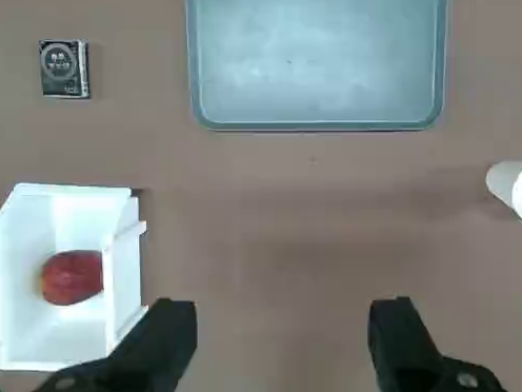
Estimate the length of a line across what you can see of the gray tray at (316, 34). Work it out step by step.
Actual size ≈ 35.4 cm
Edges: (188, 35), (445, 33)
Size in the image = √((445 − 188)² + (35 − 33)²) = 257 px
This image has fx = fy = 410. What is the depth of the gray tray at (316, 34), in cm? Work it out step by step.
Depth = focal length × actual size ÷ size in the image = 410 × 35.4 ÷ 257 = 56.5 cm
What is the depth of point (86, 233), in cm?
60.4
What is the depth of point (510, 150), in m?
0.581
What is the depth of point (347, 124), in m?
0.576
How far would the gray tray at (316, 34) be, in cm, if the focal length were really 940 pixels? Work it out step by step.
Depth = focal length × actual size ÷ size in the image = 940 × 35.4 ÷ 257 = 129.5 cm
